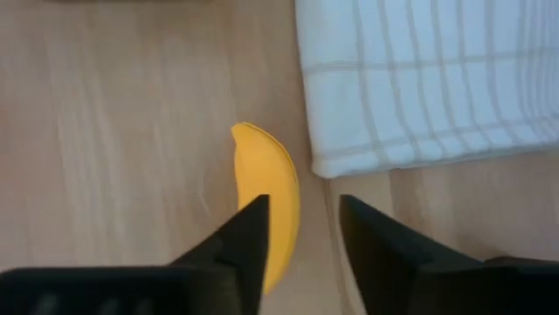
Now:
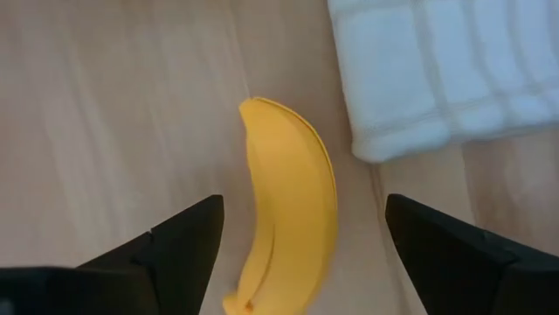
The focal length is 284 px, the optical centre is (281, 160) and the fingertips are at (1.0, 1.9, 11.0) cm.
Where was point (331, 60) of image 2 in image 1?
[299, 100]
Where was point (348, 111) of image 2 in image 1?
[310, 139]
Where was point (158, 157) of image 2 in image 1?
[156, 162]
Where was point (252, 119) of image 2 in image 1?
[242, 139]
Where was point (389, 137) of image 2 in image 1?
[339, 161]
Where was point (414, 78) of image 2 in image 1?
[356, 120]
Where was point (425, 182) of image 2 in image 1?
[363, 194]
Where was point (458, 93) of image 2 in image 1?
[386, 133]
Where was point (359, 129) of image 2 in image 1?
[318, 153]
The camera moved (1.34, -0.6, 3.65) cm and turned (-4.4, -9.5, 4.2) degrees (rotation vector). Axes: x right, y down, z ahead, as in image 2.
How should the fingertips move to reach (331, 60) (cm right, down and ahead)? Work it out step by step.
In image 1: (299, 100)
Lens distortion: small, but the parallax is too slight for a reliable depth
Estimated depth ≈ 12.9 cm
Right of the camera = (x − centre x) × depth ÷ focal length = (331 − 281) × 12.9 ÷ 284 = 2.3 cm
Down from the camera = (y − centre y) × depth ÷ focal length = (60 − 160) × 12.9 ÷ 284 = -4.5 cm
Offset = (right, down, depth) − fingertips = (2.3, -4.5, 12.9) − (1.0, 1.9, 11.0) = (1.3, -6.4, 1.9) cm
If I closed now, would that point be between the fingertips? no
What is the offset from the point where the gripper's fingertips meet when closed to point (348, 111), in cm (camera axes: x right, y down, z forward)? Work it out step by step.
In image 1: (310, 139)
Lens distortion: small
With the camera's turn undone = (310, 139) rotated by (4.4, 9.5, -4.2) degrees = (357, 112)
Disparity in x = 357 − 348 = 9 px, too small to triangulate
Estimated depth ≈ 12.0 cm
Right of the camera = (x − centre x) × depth ÷ focal length = (348 − 281) × 12.0 ÷ 284 = 2.8 cm
Down from the camera = (y − centre y) × depth ÷ focal length = (111 − 160) × 12.0 ÷ 284 = -2.1 cm
Offset = (right, down, depth) − fingertips = (2.8, -2.1, 12.0) − (1.0, 1.9, 11.0) = (1.8, -4.0, 1.0) cm
If I closed now, would that point be between the fingertips? no
